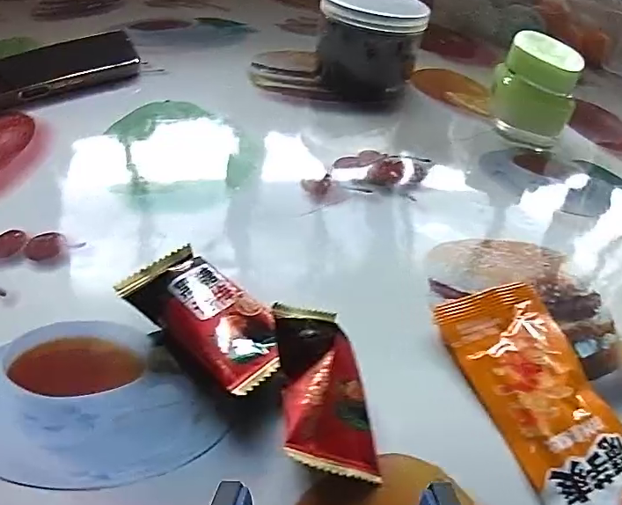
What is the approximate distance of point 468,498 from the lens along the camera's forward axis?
15.7cm

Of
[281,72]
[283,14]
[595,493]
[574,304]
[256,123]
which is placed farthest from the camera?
[283,14]

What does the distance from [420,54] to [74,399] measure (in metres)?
0.364

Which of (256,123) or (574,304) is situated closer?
(574,304)

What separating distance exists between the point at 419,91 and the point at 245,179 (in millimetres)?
163

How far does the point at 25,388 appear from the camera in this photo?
0.167m

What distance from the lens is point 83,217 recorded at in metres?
0.232

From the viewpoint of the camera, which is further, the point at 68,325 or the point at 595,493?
the point at 68,325

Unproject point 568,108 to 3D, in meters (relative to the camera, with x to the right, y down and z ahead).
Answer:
(0.164, -0.100, 0.317)

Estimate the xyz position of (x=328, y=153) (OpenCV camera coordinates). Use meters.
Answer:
(0.009, -0.053, 0.286)

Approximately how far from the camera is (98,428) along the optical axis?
160 millimetres

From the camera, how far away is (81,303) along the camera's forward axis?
19.7 centimetres

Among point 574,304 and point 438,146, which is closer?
point 574,304

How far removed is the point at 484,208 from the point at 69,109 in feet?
0.802

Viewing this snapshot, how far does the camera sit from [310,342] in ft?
0.558

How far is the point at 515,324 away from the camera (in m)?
0.206

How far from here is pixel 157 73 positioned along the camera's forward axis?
13.37 inches

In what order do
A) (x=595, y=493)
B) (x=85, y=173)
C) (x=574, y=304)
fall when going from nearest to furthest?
(x=595, y=493) < (x=574, y=304) < (x=85, y=173)

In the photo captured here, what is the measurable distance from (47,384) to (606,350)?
0.227m

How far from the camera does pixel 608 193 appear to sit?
309mm

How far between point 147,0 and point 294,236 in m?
0.351

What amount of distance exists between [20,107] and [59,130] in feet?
0.161

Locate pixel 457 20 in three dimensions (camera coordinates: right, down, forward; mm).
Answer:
(135, -228, 475)
